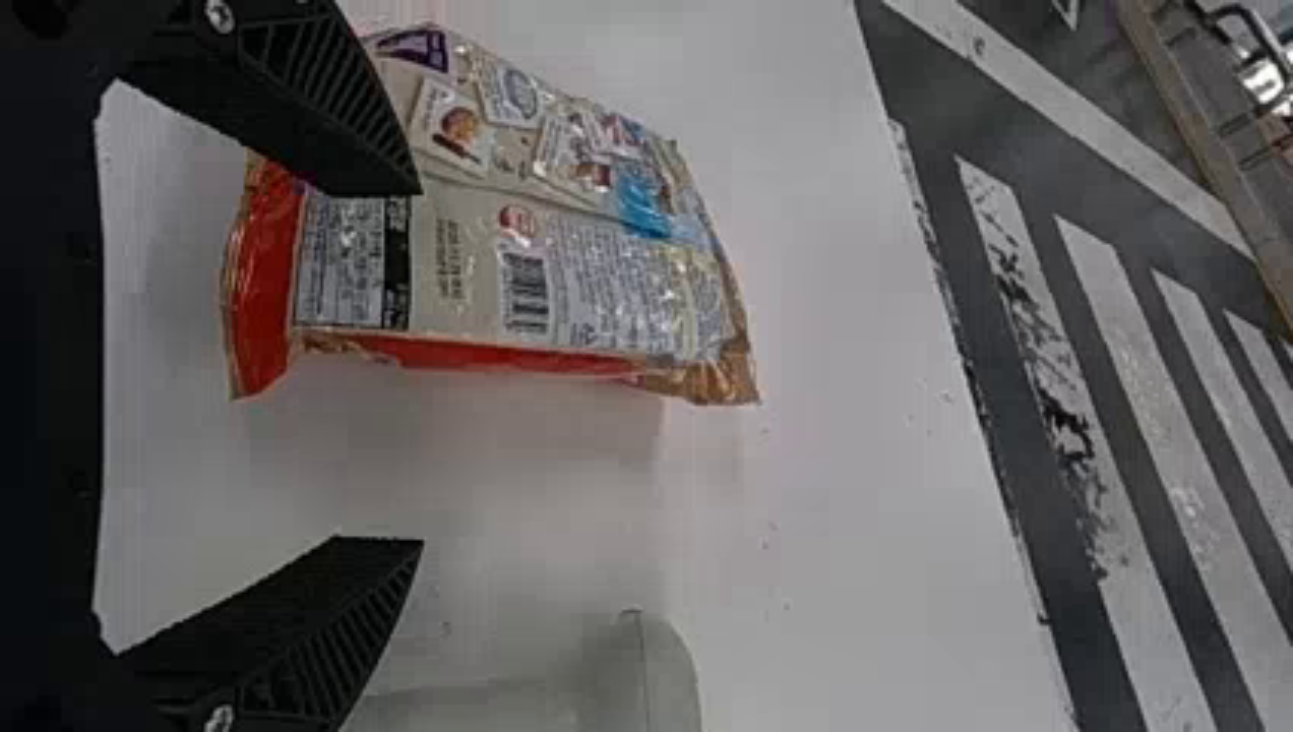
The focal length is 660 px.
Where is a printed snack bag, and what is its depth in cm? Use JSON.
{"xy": [544, 266], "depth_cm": 25.4}
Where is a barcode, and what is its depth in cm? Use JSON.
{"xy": [526, 312], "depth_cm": 24.2}
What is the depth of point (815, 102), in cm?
55.3
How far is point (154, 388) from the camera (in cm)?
21.8
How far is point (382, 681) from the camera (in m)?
0.220
